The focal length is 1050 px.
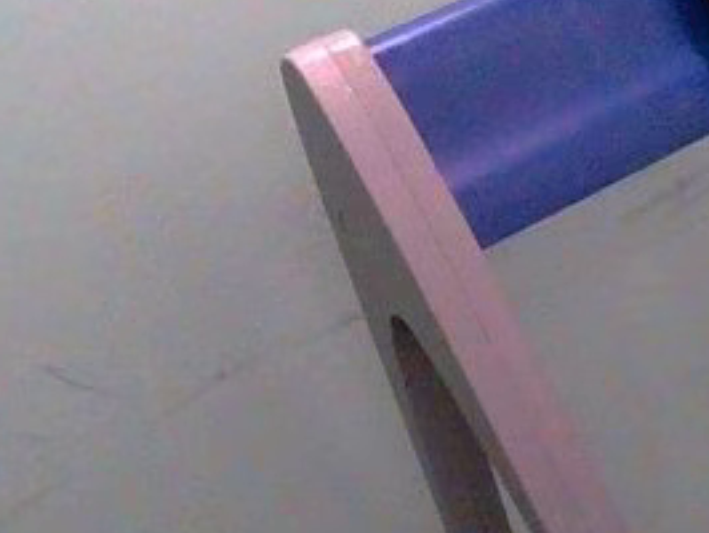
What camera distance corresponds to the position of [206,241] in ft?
1.425

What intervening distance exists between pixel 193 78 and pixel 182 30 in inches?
0.75

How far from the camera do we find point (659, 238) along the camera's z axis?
1.584 ft

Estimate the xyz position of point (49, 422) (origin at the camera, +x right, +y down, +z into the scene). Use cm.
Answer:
(-11.9, 6.1, 42.1)

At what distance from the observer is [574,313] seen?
1.555 feet

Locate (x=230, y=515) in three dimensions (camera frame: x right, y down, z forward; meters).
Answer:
(-0.051, 0.105, 0.445)

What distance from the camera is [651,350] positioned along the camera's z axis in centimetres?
48.7

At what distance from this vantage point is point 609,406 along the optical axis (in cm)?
48.3

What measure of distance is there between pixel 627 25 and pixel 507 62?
0.128ft

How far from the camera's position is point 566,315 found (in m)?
0.473

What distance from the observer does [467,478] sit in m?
0.382

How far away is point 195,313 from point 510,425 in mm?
191

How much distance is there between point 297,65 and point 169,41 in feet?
0.505

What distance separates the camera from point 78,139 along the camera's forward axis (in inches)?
16.36

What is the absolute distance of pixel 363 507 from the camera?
46.3 centimetres

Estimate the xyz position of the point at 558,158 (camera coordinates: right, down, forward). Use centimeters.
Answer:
(5.8, -3.1, 29.7)

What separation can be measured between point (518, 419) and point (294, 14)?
22.5cm

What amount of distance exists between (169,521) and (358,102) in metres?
0.229
